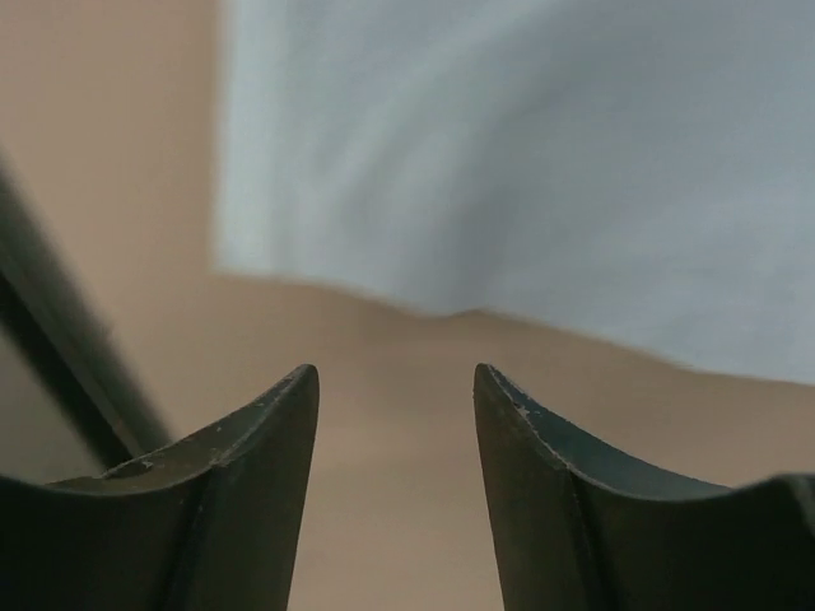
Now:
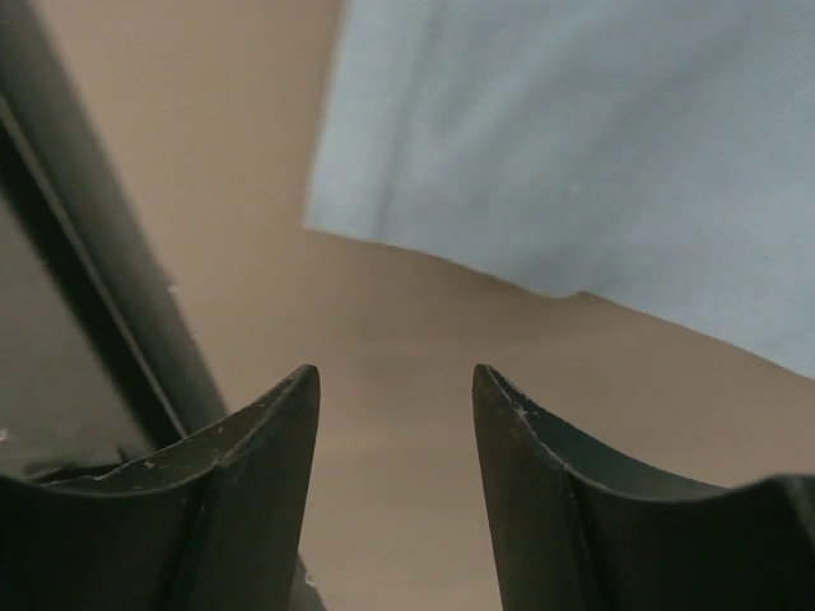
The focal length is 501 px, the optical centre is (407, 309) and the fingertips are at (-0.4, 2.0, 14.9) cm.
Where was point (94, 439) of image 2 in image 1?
[51, 469]
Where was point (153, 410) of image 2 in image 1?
[110, 442]
